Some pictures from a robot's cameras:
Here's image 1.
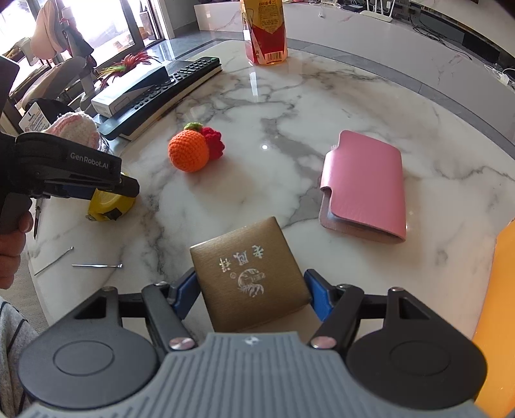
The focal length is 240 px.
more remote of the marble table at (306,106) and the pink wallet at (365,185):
marble table
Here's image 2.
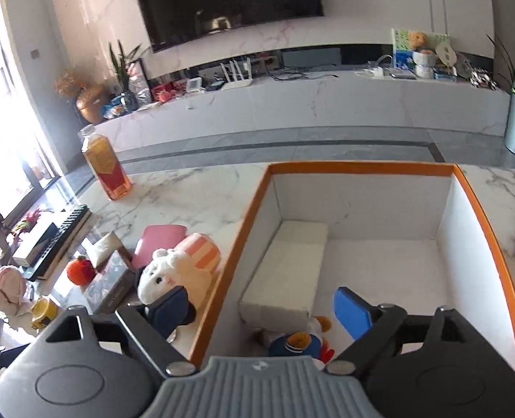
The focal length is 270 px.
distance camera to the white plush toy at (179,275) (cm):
26.4
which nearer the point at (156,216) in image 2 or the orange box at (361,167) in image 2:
orange box at (361,167) in image 2
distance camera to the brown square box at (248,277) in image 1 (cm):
11.8
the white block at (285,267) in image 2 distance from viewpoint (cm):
25.3
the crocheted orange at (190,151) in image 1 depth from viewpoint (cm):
20.7
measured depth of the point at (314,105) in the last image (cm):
149.2
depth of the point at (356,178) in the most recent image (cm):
27.5
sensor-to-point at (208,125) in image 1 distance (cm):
27.4
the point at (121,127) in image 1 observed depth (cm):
26.5
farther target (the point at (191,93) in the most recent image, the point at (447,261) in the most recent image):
point at (191,93) in the most recent image
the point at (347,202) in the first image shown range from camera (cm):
17.4
